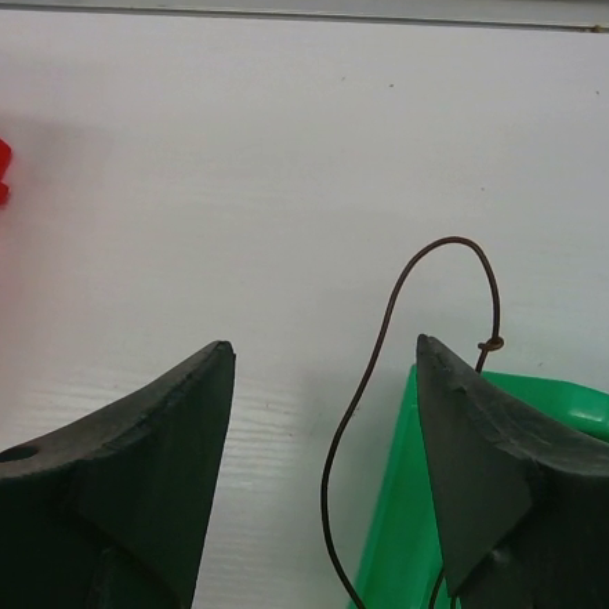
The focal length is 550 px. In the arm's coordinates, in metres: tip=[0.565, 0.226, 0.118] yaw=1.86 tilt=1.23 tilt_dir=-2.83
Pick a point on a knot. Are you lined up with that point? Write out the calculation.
Knot: at (495, 343)
Going straight down, the gripper lands at: (342, 397)
Gap right in the picture ≈ 0.064 m
Gap up in the picture ≈ 0.022 m
Picture right, in the arm's axes = (cos(yaw), sin(yaw)) = (cos(1.86), sin(1.86)) = (-0.285, 0.958)
Picture up, in the arm's axes = (-sin(yaw), cos(yaw)) = (-0.958, -0.285)
Move = gap right × picture right + gap up × picture up = 0.064 × (-0.285, 0.958) + 0.022 × (-0.958, -0.285) = (-0.039, 0.055) m
Goal = tip + move = (0.565, 0.226) + (-0.039, 0.055) = (0.526, 0.281) m
Distance to move = √((-0.039)² + 0.055²) = 0.067 m
Lined up (within 0.02 m)? 0.067 ≥ 0.02, so no
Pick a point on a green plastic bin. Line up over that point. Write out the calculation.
Green plastic bin: at (399, 568)
Going straight down, the gripper lands at: (342, 397)
Gap right in the picture ≈ 0.020 m
Gap up in the picture ≈ -0.059 m
Picture right, in the arm's axes = (cos(yaw), sin(yaw)) = (cos(1.86), sin(1.86)) = (-0.285, 0.958)
Picture up, in the arm's axes = (-sin(yaw), cos(yaw)) = (-0.958, -0.285)
Move = gap right × picture right + gap up × picture up = 0.020 × (-0.285, 0.958) + (-0.059) × (-0.958, -0.285) = (0.051, 0.036) m
Goal = tip + move = (0.565, 0.226) + (0.051, 0.036) = (0.616, 0.262) m
Distance to move = √(0.051² + 0.036²) = 0.062 m
Already lined up (within 0.02 m)? 0.062 ≥ 0.02, so no
